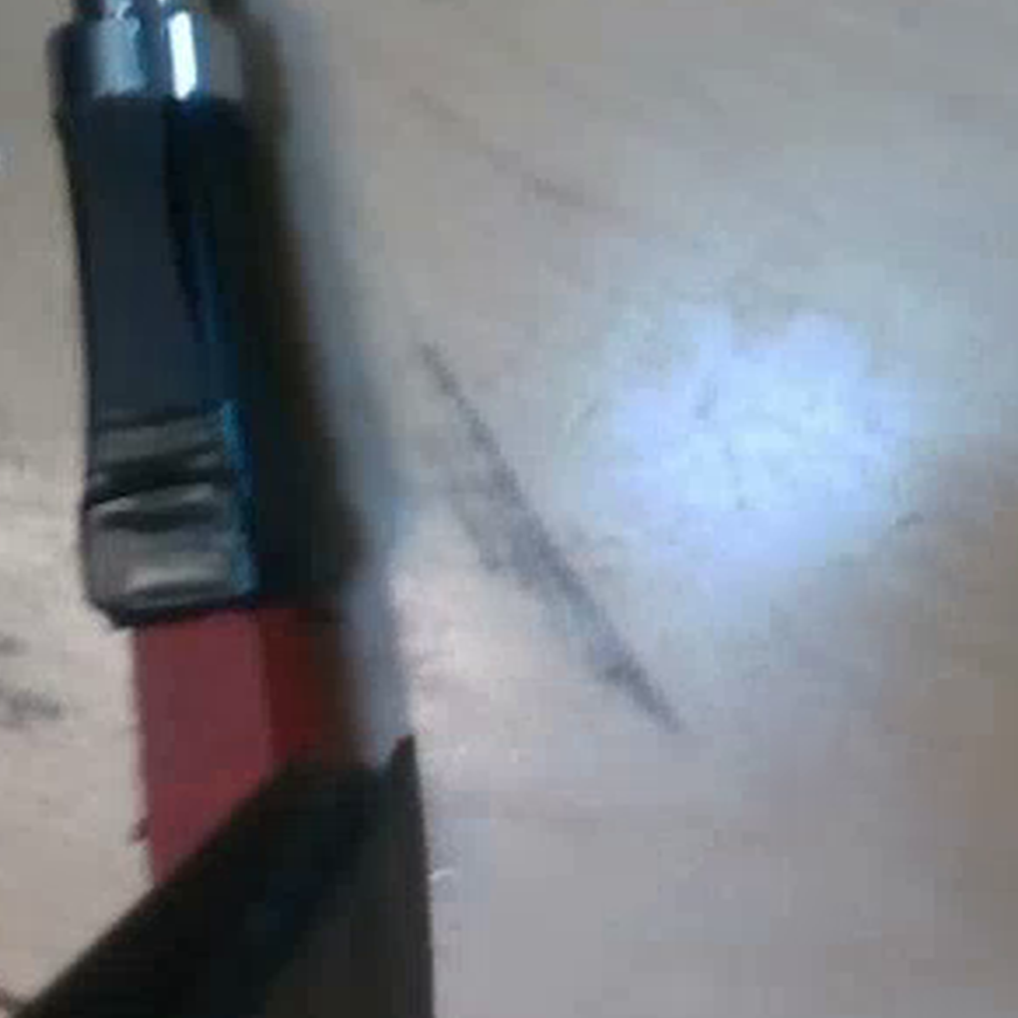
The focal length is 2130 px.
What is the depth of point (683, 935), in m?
0.307
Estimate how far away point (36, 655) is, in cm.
31.9
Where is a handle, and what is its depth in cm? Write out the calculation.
Pixel: (190, 533)
Edges: (168, 100), (197, 613)
Span in pixels = sqrt((197 - 168)**2 + (613 - 100)**2) = 514 px
Actual span ~ 7.0 cm
Distance = focal length * actual span / span in pixels = 2130 * 7.0 / 514 = 29.0 cm
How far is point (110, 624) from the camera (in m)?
0.317
